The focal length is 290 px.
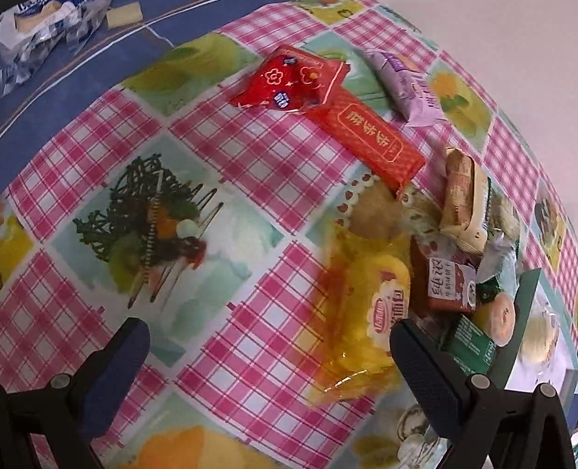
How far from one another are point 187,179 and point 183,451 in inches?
7.05

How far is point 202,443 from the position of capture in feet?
0.44

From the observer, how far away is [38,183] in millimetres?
144

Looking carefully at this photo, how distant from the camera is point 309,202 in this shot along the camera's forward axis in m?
0.20

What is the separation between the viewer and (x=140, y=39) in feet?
0.67

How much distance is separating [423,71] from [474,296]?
0.29m

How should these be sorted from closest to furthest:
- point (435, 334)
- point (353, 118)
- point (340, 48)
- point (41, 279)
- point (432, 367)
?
point (432, 367), point (41, 279), point (435, 334), point (353, 118), point (340, 48)

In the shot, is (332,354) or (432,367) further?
(332,354)

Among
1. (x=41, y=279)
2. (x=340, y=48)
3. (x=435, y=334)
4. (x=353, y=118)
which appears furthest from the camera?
(x=340, y=48)

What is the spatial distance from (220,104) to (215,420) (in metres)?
0.23

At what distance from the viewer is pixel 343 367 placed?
0.14 m

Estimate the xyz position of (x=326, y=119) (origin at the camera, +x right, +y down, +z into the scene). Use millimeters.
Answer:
(32, -94, 220)

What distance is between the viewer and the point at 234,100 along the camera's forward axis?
0.644 ft

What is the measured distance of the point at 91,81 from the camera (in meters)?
0.18

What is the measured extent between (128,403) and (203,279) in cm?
9.4

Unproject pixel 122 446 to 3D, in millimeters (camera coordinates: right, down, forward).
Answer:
(-101, 133, 118)

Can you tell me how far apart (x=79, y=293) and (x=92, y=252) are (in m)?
0.03

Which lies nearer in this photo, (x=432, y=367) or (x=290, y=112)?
(x=432, y=367)

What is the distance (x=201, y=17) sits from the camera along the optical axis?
23.2 centimetres

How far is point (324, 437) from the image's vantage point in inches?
6.21

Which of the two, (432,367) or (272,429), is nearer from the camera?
(432,367)

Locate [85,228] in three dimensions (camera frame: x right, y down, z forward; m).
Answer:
(-0.130, -0.004, 0.150)

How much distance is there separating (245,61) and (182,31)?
0.265 feet
